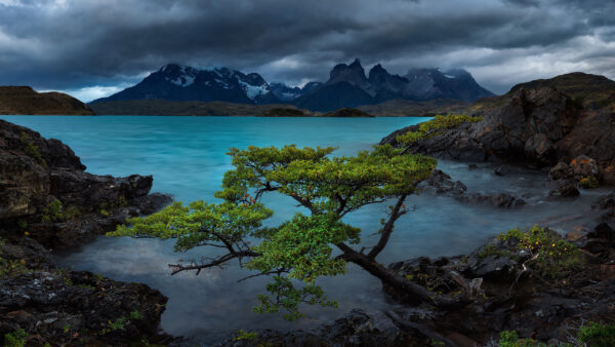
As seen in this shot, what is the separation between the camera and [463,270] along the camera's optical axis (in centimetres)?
1489

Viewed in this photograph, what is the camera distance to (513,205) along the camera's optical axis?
26.4 metres

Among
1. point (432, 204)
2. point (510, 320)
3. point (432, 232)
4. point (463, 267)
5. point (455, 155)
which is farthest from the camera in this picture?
point (455, 155)

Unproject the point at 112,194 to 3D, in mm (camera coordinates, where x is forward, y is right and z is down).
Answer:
(24891, -14443, 1554)

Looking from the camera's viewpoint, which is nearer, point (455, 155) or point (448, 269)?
point (448, 269)

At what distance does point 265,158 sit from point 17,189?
1209cm

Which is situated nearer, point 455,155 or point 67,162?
point 67,162

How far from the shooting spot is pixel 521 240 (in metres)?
16.4

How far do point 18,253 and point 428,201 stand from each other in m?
28.5

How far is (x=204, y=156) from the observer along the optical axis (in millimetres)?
64938

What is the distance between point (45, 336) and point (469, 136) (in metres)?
49.8

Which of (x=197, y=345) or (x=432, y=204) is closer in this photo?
(x=197, y=345)

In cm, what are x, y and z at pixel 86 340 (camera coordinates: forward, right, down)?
(964, -633, 477)

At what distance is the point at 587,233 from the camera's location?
664 inches

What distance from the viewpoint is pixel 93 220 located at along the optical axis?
72.2 ft

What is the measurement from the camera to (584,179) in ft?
96.2

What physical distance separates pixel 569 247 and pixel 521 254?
1.81 m

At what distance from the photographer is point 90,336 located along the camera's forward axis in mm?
9969

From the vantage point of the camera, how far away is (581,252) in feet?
47.7

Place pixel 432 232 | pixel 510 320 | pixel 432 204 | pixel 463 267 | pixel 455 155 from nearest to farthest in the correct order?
pixel 510 320 → pixel 463 267 → pixel 432 232 → pixel 432 204 → pixel 455 155

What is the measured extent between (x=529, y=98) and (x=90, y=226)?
46825mm

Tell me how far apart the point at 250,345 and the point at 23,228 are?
15436 mm

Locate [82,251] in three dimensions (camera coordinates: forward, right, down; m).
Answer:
(19.42, -12.99, 4.47)
